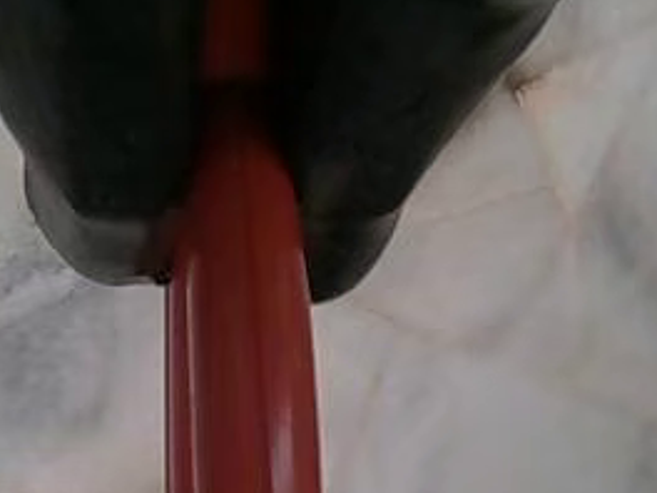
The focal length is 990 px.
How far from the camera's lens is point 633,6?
36.01 inches

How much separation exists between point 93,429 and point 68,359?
2.62 inches

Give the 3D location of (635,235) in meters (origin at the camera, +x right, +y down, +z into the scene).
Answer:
(0.276, -0.007, 0.977)

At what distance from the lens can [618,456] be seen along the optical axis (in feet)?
3.44

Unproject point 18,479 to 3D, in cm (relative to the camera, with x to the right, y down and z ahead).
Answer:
(-25.2, 18.8, 76.9)

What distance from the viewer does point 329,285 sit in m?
0.08

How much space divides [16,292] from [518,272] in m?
0.45

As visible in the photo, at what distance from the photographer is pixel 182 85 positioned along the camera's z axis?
67 mm

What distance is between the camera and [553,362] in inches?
38.45

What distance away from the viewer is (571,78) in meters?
0.91

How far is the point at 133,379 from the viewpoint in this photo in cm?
79.2

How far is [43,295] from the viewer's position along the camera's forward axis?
0.74 m

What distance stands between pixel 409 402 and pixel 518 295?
0.451 feet

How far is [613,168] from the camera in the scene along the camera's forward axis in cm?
94.7

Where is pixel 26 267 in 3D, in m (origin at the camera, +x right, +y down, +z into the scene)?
(-0.228, 0.014, 0.730)
